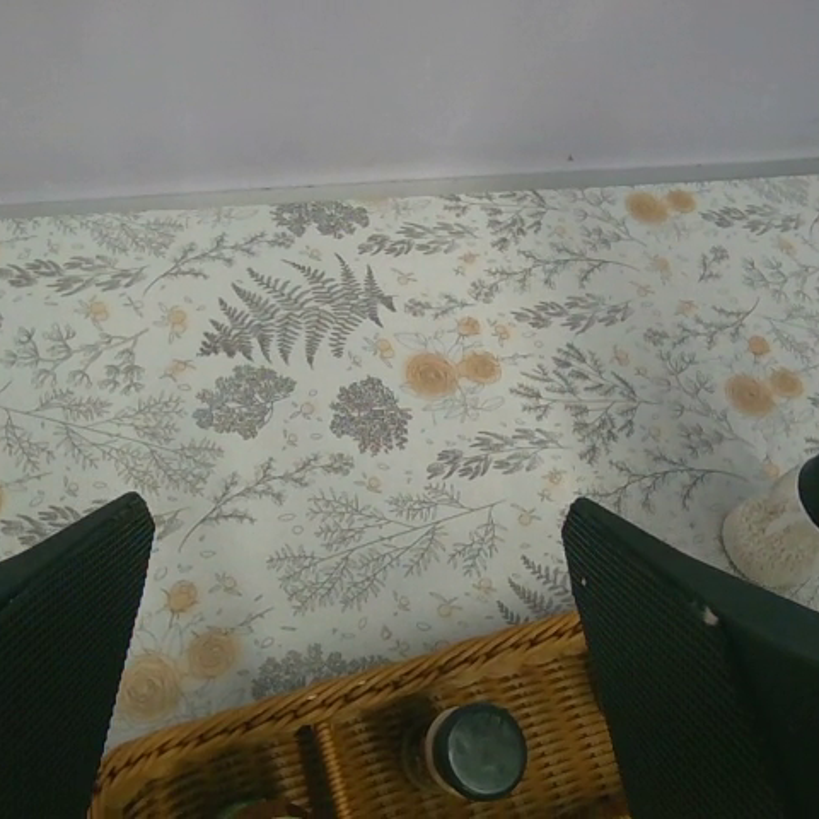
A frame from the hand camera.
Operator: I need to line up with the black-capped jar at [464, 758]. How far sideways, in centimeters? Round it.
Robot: right: 4
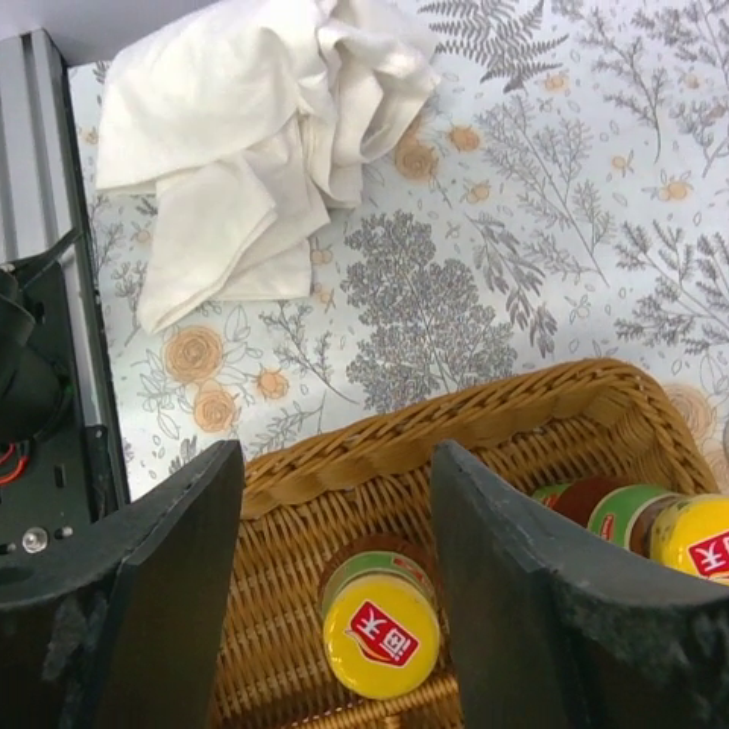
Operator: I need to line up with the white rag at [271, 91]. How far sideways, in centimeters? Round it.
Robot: left: 4
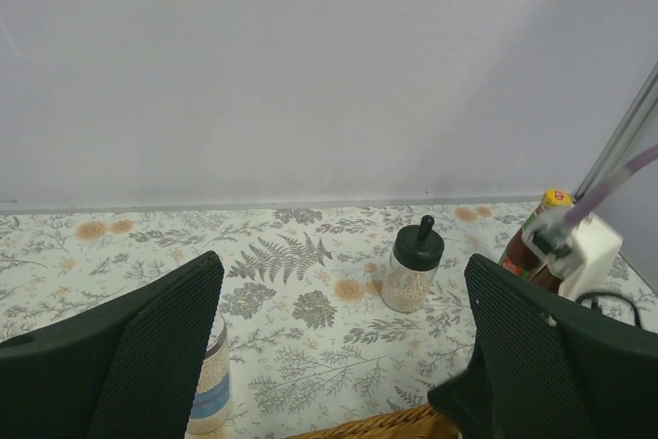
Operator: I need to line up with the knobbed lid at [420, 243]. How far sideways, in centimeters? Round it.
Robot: right: 9
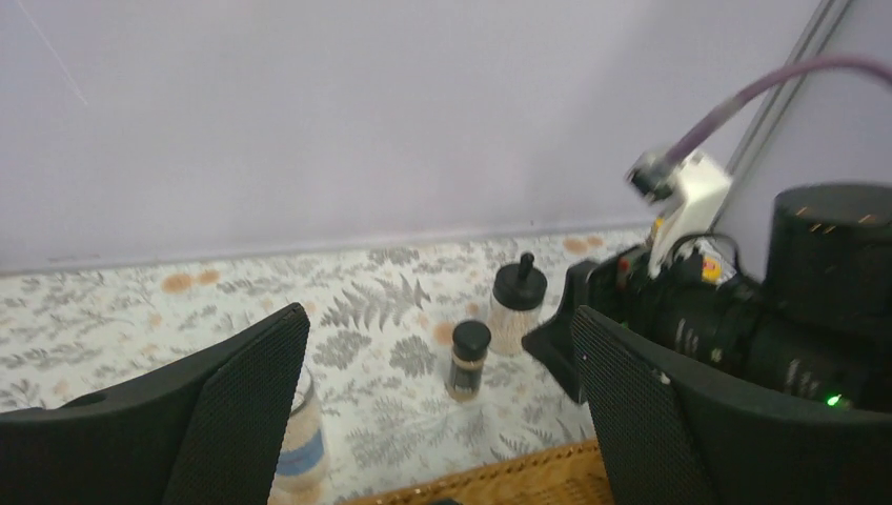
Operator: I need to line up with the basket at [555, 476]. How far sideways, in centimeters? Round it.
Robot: right: 11
